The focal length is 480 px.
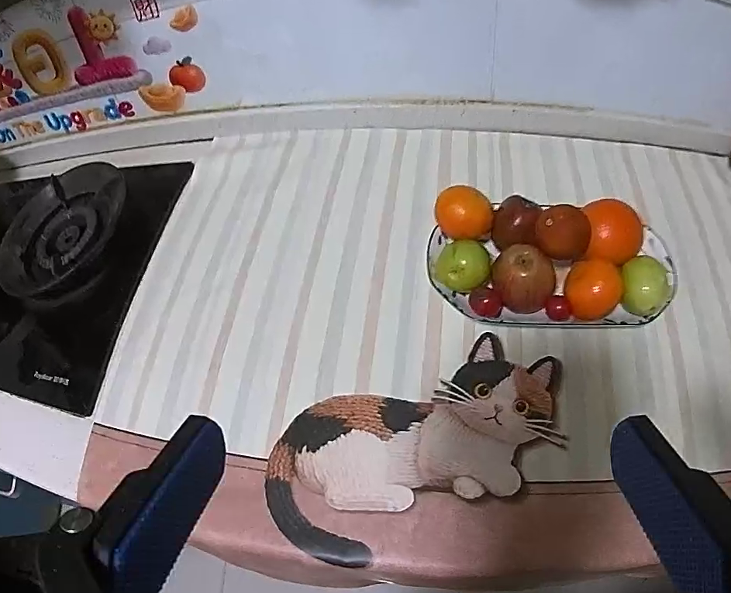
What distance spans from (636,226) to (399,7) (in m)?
0.382

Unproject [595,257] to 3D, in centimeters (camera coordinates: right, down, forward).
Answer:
(23.1, -3.9, 44.0)

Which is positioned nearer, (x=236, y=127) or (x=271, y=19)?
(x=271, y=19)

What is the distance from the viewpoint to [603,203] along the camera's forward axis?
1.462 feet

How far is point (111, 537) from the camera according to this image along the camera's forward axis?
0.070 meters

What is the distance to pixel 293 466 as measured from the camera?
0.421 meters

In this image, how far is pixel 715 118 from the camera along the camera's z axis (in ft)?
1.763

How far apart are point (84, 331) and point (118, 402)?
12.1 centimetres

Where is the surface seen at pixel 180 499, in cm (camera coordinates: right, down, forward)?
(-4.1, 4.4, 9.1)

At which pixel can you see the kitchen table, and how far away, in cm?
[288,250], 56.2 cm

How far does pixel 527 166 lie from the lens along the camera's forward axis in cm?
59.3

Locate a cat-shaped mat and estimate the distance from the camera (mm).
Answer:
(412, 437), 423 mm

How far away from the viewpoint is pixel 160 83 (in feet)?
2.104

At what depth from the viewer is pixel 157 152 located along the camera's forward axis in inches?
27.99

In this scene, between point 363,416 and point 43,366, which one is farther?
point 43,366

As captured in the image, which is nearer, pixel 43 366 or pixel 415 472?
pixel 415 472

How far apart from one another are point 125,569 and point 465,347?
42.2 centimetres

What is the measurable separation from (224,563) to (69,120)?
108.6 centimetres

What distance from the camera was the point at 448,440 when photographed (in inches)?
16.39
